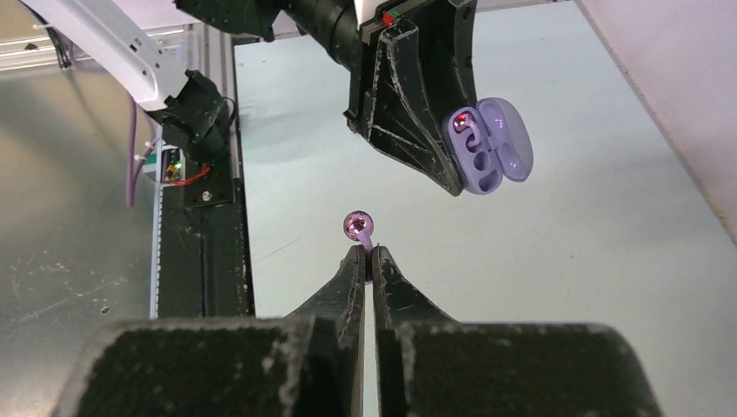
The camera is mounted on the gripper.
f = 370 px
Is the spot at column 117, row 155 located more distant from the camera compared to the spot at column 680, row 302? (Y/N)
=> Y
How far does the spot at column 575, row 197 lie from the point of view of this shot? (Unit: cm)
=> 58.1 cm
Compute the depth of the spot at column 417, row 218 in camera coordinates. (Unit: cm)
=> 56.2 cm
How far back from the lens is the spot at column 689, row 97? (Unit: cm)
=> 59.8 cm
For this image, determine the depth of the spot at column 604, row 142. (Unit: cm)
=> 62.6 cm
Report the point-to-point distance between the spot at column 604, row 142 and the spot at column 117, row 155. (Unit: cm)
=> 80.6 cm
what's the real distance the spot at column 689, row 97 to the spot at column 575, row 197
(Unit: cm)
=> 25.4 cm
